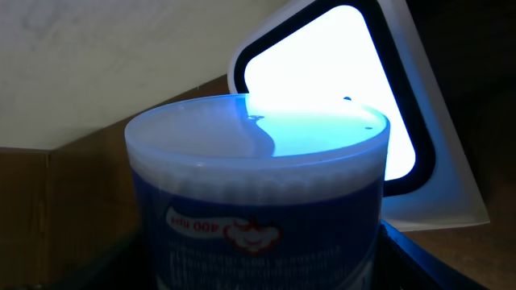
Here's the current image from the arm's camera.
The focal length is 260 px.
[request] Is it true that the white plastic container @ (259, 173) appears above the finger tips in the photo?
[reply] yes
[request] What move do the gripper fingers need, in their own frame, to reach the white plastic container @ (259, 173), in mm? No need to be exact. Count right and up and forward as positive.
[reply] 1, 42, -24
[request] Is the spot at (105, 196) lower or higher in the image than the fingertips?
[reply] higher
